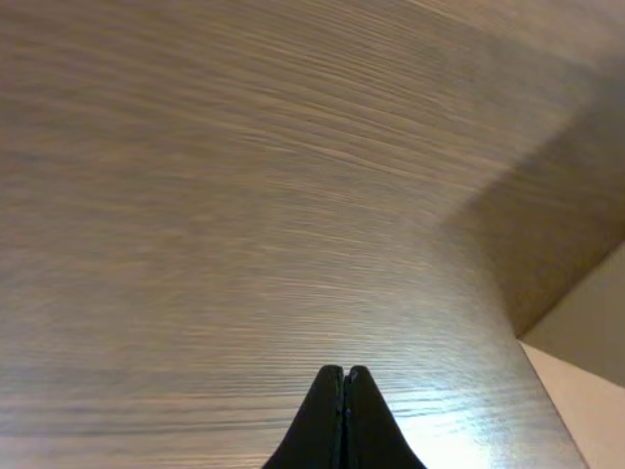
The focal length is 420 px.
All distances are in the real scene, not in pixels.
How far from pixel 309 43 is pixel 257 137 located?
6.2cm

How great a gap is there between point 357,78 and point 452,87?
6.5 cm

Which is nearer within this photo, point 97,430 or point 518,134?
point 97,430

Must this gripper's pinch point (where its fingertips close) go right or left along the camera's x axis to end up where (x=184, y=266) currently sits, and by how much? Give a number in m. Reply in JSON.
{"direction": "left", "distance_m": 0.076}

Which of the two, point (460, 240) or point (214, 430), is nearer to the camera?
point (214, 430)

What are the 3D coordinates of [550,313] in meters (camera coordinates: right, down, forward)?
(0.175, 0.058, 0.296)

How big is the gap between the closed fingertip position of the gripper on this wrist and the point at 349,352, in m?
0.171

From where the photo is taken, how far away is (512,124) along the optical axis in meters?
0.279

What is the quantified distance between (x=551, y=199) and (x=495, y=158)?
5.7 centimetres

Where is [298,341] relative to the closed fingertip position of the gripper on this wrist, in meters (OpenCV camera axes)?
(-0.015, 0.030, 0.158)

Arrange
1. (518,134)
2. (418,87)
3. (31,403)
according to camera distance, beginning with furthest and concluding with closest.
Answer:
(518,134), (418,87), (31,403)

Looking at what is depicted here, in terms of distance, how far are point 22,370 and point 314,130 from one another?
19.3 cm

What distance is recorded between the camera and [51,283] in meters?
0.219

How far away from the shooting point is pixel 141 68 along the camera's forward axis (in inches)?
8.76

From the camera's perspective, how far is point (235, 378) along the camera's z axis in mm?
245

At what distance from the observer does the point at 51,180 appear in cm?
21.6

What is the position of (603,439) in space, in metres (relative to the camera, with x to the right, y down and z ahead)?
(0.199, 0.141, 0.270)

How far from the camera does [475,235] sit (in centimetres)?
27.7

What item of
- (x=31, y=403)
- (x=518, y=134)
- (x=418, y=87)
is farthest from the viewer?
(x=518, y=134)

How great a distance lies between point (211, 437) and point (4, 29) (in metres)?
0.229

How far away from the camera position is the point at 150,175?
227mm

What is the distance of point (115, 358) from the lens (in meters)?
0.229

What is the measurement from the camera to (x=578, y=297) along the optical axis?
0.290 m

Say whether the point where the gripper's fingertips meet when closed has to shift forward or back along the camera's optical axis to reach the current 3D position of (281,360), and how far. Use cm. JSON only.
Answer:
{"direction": "forward", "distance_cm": 15.6}

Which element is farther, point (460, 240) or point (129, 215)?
point (460, 240)

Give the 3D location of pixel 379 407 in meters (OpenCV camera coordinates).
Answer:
(0.012, 0.030, 0.072)
